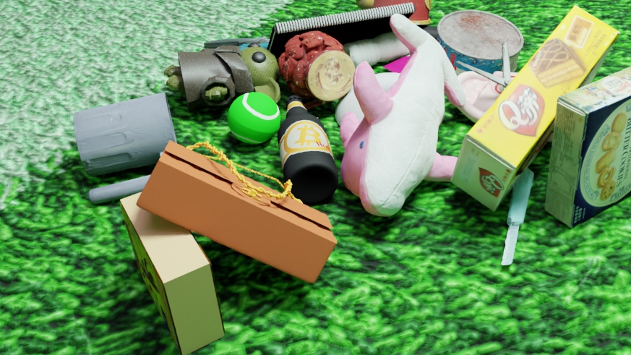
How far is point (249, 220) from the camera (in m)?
0.599
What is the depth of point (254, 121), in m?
0.802
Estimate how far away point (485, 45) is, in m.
0.980
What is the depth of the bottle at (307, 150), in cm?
79.8
